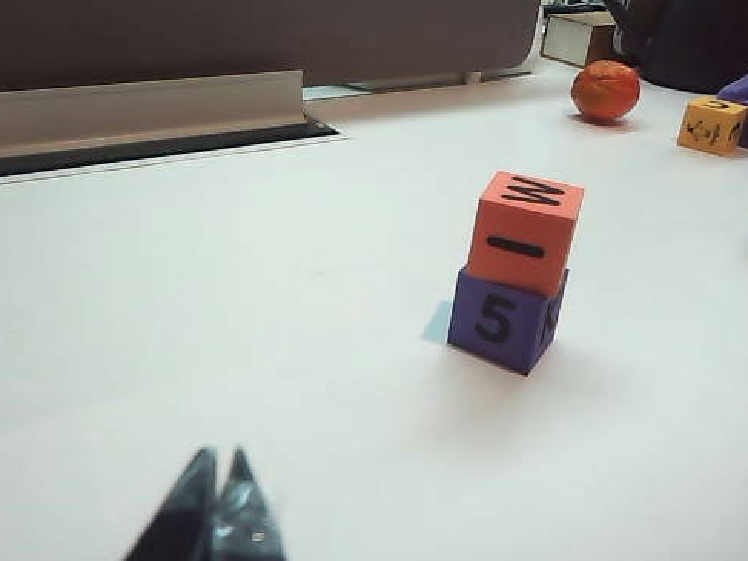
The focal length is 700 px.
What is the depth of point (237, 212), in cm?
59.5
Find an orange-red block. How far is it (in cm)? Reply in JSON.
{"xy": [527, 214], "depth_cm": 37.8}
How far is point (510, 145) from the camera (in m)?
0.79
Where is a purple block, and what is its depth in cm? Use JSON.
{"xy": [503, 325], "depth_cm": 40.7}
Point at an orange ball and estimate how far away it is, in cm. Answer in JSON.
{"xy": [605, 91], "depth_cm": 85.3}
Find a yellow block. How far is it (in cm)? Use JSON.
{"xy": [711, 126], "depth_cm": 78.6}
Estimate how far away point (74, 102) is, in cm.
73.3
